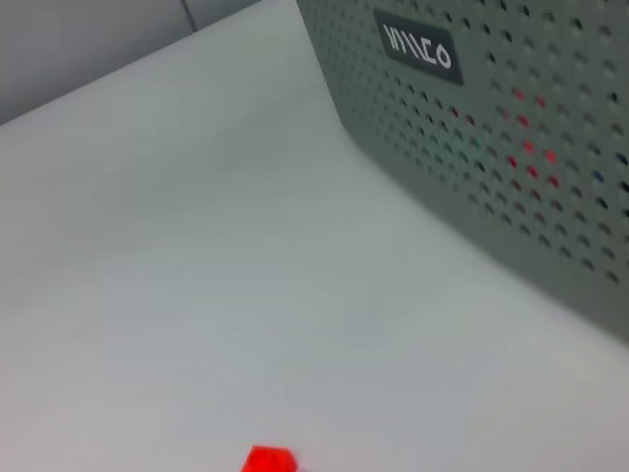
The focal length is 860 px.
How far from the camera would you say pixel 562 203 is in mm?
287

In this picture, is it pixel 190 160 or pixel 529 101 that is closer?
pixel 529 101

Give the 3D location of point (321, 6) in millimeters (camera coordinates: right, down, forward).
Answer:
(3, -104, 389)

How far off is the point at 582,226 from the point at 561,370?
59 mm

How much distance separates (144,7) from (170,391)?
40.8 centimetres

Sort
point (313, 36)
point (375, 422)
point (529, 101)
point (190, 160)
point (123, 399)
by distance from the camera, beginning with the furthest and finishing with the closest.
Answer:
point (190, 160), point (313, 36), point (123, 399), point (375, 422), point (529, 101)

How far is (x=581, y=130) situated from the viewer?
25.6cm

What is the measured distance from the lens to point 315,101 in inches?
20.84

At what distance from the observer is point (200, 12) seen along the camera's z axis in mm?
703

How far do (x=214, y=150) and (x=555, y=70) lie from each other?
0.996 feet

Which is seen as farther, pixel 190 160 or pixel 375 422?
pixel 190 160

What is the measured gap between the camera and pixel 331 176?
0.459 meters

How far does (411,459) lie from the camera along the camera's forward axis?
304mm

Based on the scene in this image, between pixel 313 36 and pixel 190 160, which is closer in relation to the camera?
pixel 313 36

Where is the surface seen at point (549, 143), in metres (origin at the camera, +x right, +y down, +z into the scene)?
(0.074, -0.029, 0.274)

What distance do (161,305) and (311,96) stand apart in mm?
185

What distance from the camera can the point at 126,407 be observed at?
1.215 feet

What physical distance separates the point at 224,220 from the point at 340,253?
0.269ft

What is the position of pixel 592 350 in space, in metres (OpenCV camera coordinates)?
(0.099, 0.041, 0.316)

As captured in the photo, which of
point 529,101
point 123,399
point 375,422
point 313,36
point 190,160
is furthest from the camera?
point 190,160

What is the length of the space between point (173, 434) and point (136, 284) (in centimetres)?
11.0

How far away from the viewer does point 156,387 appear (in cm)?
37.4

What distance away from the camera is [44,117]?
64.9 cm
